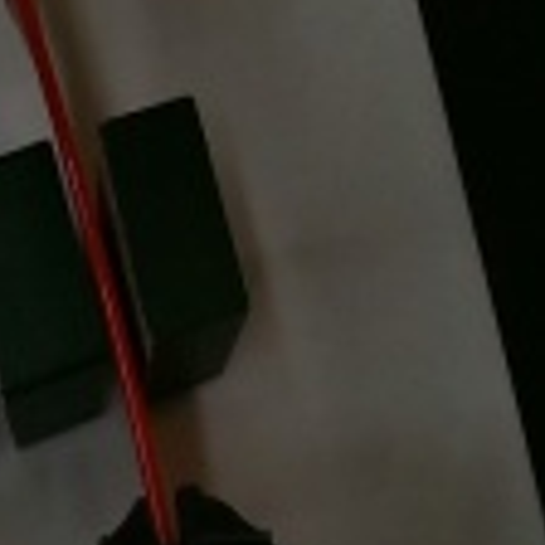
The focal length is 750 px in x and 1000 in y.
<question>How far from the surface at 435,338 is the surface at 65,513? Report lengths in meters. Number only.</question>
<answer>0.092</answer>
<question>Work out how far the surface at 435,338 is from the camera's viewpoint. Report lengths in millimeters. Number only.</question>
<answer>185</answer>
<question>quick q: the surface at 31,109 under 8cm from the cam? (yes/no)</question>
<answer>No.</answer>
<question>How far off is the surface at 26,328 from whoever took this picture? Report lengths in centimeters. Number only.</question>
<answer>13.3</answer>
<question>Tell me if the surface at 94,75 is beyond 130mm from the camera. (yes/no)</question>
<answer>Yes.</answer>
